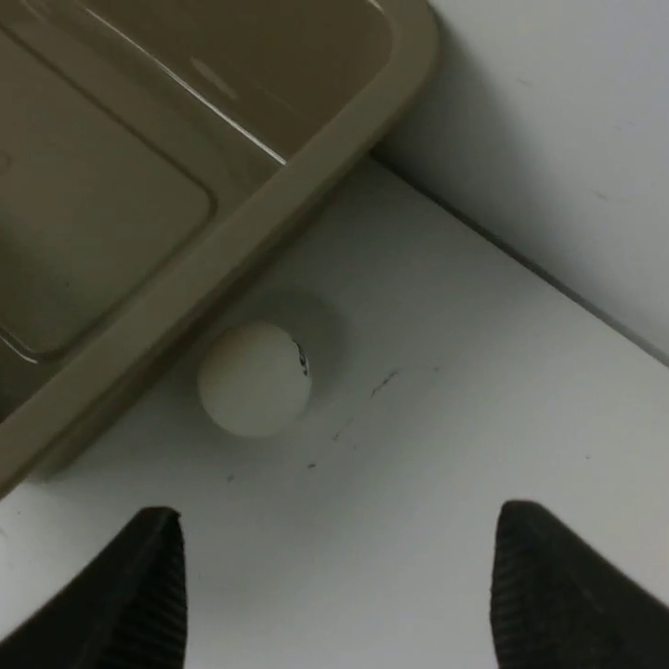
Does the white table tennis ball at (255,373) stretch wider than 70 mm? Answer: No.
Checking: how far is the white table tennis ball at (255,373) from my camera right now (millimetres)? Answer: 291 mm.
